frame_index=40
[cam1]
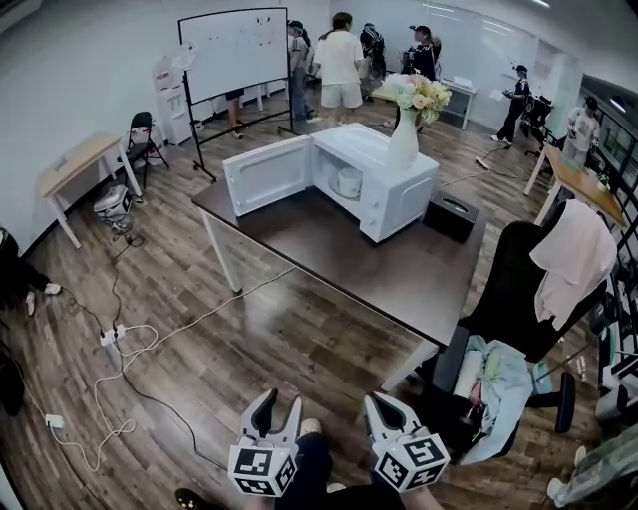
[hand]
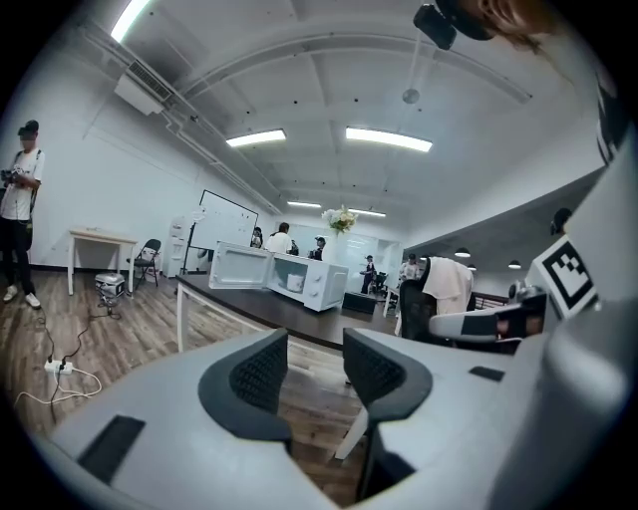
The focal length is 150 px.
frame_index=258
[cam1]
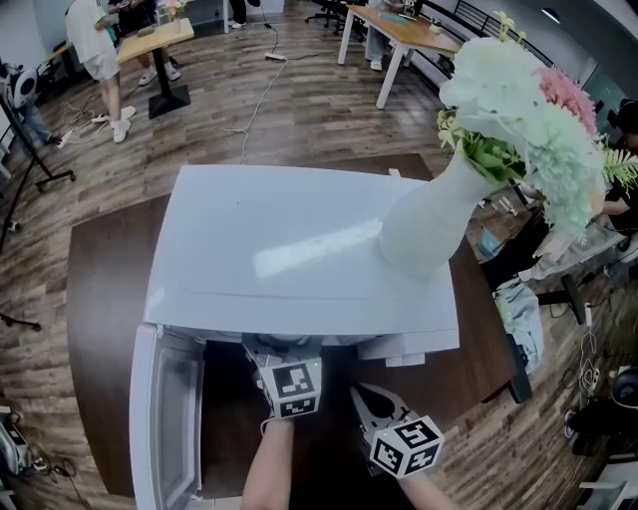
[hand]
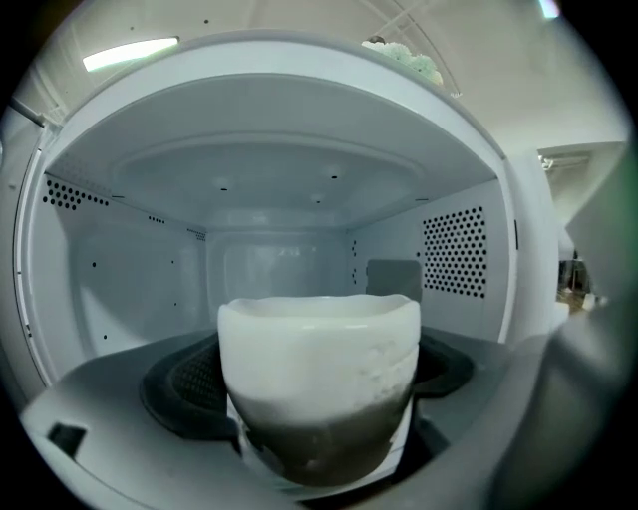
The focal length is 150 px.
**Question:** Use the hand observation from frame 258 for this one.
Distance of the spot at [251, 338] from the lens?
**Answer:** 0.07 m

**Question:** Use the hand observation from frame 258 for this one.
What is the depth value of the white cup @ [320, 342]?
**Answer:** 0.06 m

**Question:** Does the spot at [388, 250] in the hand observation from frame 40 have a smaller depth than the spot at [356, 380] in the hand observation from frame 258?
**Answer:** no

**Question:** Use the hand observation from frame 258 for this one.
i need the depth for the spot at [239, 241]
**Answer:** 0.26 m

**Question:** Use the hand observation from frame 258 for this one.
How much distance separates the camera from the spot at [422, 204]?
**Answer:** 0.13 m

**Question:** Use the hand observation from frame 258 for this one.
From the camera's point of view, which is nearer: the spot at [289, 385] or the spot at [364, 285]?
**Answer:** the spot at [289, 385]

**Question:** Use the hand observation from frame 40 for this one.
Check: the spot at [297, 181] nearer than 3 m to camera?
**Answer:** no

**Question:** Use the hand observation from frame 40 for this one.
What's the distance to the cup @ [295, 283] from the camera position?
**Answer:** 0.88 m

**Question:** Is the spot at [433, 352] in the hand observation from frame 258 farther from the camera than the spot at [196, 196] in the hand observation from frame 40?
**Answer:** no

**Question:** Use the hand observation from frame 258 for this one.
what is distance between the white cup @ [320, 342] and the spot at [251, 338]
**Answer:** 0.03 m

